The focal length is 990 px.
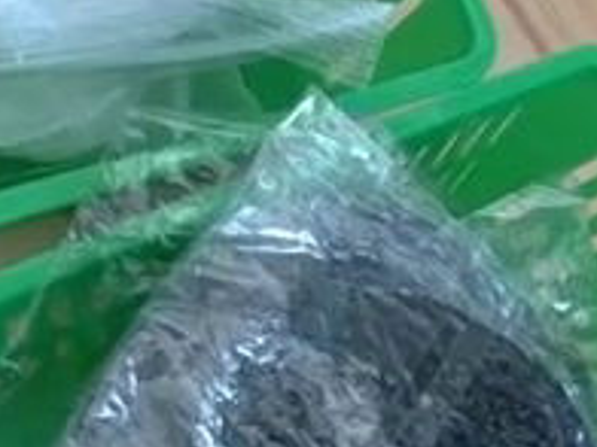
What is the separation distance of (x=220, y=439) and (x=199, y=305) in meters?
0.019

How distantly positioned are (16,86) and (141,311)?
0.136ft

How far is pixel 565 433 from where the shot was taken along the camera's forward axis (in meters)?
0.154

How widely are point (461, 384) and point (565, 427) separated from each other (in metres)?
0.021

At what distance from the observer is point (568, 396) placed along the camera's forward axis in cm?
15.6

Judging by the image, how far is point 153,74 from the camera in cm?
15.8

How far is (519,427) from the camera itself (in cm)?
15.0

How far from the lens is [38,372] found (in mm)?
154

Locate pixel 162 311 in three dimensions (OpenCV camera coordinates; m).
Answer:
(-0.019, 0.013, 0.143)

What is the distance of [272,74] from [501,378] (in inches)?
2.34

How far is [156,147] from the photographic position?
6.07 inches

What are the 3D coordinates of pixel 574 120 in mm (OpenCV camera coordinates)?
(54, -20, 192)

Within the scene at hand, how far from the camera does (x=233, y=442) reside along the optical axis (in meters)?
0.139

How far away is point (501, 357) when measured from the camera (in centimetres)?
15.4

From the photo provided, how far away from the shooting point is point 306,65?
0.513ft

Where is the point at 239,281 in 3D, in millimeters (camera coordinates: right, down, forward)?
(-8, 9, 146)
